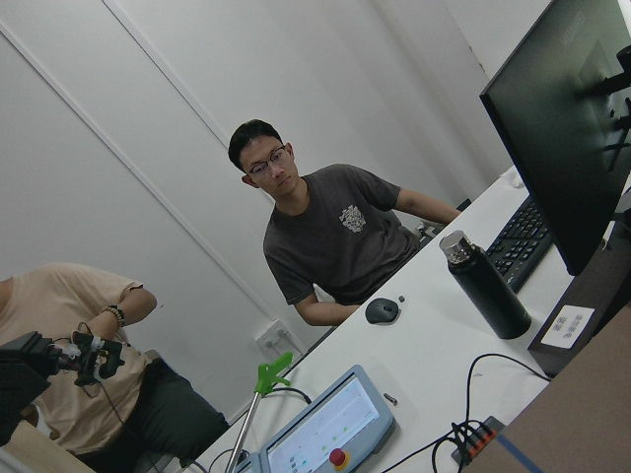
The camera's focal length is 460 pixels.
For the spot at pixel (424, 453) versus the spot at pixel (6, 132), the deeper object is the spot at pixel (6, 132).
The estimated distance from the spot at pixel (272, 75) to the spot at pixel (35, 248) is 1.39 m.
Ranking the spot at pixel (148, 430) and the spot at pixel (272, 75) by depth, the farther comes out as the spot at pixel (272, 75).
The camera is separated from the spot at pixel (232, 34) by 2.22 m.
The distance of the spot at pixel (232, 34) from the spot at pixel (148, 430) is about 1.78 m.
